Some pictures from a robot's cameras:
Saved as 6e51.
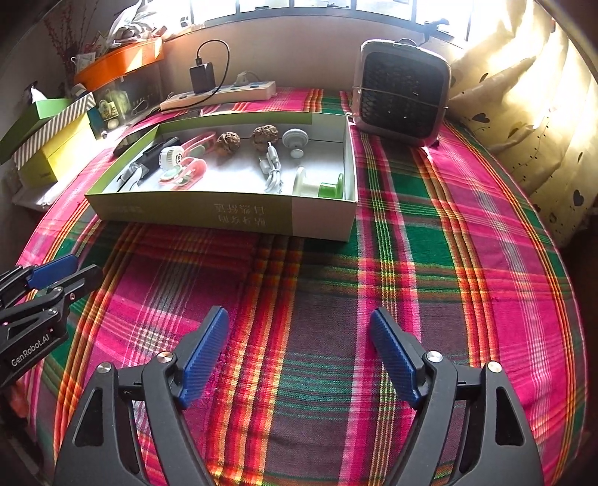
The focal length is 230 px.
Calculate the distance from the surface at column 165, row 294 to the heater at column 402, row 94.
11.7 in

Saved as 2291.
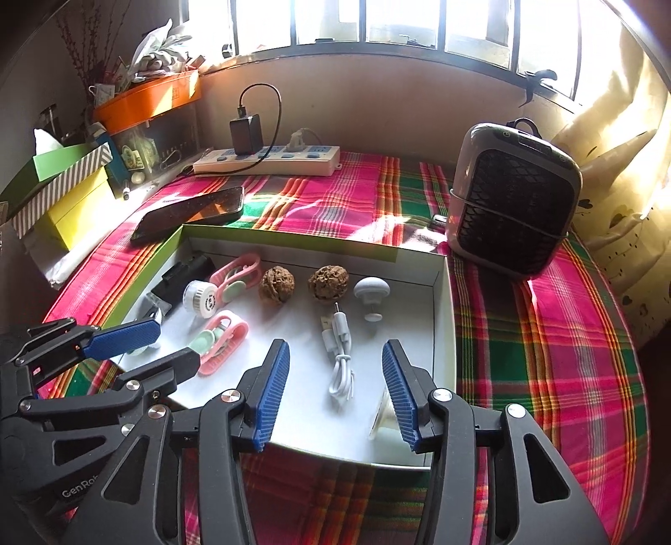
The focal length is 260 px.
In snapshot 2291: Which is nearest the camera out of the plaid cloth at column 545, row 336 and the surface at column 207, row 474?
the surface at column 207, row 474

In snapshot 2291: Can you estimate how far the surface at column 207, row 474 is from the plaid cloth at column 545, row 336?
9.9 in

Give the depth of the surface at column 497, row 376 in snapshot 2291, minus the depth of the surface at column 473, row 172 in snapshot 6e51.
-3.1 in

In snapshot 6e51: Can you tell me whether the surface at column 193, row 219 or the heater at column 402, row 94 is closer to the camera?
the surface at column 193, row 219

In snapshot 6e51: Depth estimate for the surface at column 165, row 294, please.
5.1 in

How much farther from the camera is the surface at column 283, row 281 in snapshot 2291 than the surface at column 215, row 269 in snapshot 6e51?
1.7 in

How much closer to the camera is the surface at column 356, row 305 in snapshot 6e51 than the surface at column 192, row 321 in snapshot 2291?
2.3 in

